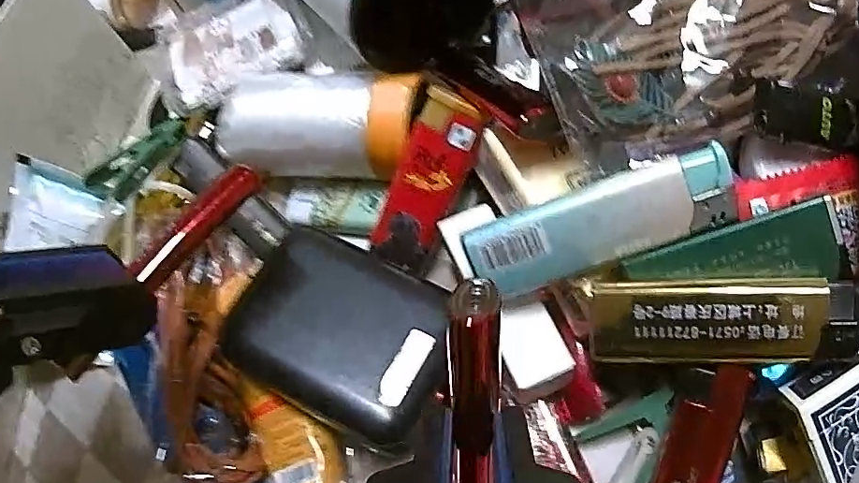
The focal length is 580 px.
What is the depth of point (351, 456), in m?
0.190
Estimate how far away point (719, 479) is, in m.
0.156
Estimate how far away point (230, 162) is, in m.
0.224
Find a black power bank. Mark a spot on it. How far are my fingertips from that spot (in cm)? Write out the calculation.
Where the fingertips would meet: at (476, 436), depth: about 12.9 cm
Black power bank: at (341, 343), depth: about 18.0 cm
Forward = object depth - fingertip depth = 18.0 - 12.9 = 5.1 cm
Right of the fingertips: about -4.2 cm
Down from the fingertips: about -1.5 cm
Total distance = sqrt(forward^2 + right^2 + down^2) = sqrt(5.1^2 + (-4.2)^2 + (-1.5)^2) = 6.8 cm
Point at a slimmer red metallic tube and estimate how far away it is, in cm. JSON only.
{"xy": [473, 381], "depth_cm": 10.9}
